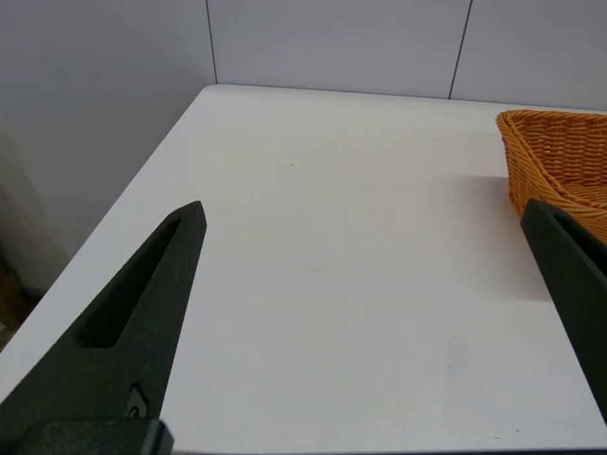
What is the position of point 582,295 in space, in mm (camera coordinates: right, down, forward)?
(62, 15, 89)

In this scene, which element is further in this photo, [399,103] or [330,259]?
[399,103]

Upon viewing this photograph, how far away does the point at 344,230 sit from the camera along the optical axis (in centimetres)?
43.2

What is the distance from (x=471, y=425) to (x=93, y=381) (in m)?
0.274

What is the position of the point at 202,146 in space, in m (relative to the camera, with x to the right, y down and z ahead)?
(-0.128, -0.103, 0.554)

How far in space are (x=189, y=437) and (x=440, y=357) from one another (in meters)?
0.186

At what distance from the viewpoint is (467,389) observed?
29.4cm

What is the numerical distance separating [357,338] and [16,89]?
0.778m

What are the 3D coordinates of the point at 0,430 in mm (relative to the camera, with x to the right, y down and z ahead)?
(-43, 29, 64)

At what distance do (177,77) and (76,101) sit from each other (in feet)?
0.651

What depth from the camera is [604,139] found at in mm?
465

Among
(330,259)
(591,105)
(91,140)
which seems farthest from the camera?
(91,140)

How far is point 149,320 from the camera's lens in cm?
8.5

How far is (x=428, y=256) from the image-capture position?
1.324ft

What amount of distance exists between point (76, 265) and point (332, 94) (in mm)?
471

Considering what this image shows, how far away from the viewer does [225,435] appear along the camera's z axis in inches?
10.68

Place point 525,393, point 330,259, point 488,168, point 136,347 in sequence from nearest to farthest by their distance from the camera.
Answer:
point 136,347
point 525,393
point 330,259
point 488,168

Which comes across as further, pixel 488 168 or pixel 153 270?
pixel 488 168

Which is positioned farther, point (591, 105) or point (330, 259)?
point (591, 105)

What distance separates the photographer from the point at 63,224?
991 mm

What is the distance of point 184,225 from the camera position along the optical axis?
10.8 cm

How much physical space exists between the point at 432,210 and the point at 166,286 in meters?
0.408

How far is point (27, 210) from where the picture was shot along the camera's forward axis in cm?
107.6
